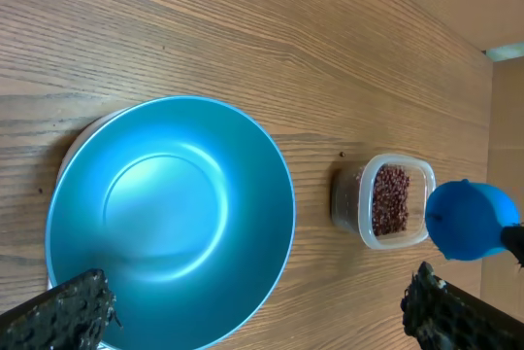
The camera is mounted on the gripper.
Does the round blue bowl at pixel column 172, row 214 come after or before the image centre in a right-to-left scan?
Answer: After
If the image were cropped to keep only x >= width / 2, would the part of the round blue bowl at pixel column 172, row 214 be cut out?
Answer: Yes
